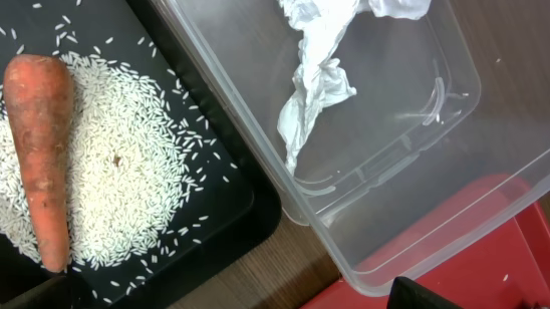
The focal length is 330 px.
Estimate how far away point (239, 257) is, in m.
0.248
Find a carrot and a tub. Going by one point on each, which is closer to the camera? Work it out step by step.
Carrot: pixel (43, 148), depth ≈ 19.8 cm
Tub: pixel (393, 179), depth ≈ 27.2 cm
Comparison: 19.8 < 27.2
Closer to the camera: carrot
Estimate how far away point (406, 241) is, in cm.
28.7
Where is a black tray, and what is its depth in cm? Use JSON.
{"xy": [243, 215], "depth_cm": 25.8}
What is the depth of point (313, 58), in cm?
19.8
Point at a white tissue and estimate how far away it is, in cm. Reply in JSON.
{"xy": [319, 67], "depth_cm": 20.1}
